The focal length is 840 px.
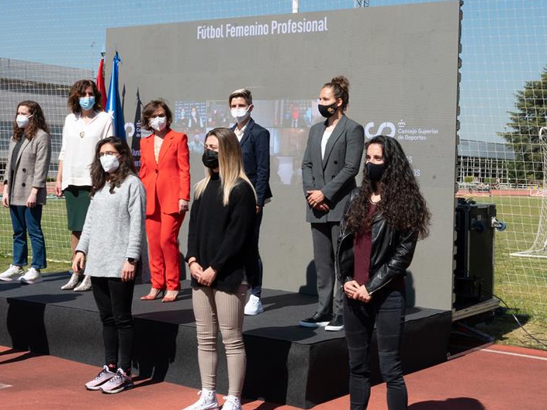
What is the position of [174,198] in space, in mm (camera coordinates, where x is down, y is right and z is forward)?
(-65, -914, 7790)

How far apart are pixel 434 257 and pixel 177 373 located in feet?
8.94

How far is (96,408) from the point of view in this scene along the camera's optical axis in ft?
19.4

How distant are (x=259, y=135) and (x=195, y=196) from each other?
5.52 ft

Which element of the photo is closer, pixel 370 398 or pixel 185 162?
pixel 370 398

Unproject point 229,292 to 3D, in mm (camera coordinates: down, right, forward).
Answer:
(581, -294, 5570)

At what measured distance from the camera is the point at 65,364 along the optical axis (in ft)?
23.7

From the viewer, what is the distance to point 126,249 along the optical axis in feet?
20.4

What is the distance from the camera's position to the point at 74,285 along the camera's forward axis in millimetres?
8466

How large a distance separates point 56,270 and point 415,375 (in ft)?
23.5

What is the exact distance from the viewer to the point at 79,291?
837cm

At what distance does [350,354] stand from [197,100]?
525 centimetres

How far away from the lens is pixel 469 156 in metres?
8.85

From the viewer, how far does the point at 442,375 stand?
282 inches

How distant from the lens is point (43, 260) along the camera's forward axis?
871 centimetres

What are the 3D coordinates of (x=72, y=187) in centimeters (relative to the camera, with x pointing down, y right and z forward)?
(-18, -207, 862)

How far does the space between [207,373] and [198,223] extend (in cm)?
104

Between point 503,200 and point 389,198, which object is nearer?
point 389,198

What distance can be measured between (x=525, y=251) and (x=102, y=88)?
459 inches

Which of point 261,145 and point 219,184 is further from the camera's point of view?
point 261,145

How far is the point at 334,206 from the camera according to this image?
6.79 m

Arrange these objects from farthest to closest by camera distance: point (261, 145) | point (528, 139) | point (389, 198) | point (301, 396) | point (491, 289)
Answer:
point (528, 139), point (491, 289), point (261, 145), point (301, 396), point (389, 198)

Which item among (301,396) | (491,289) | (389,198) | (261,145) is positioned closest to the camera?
(389,198)
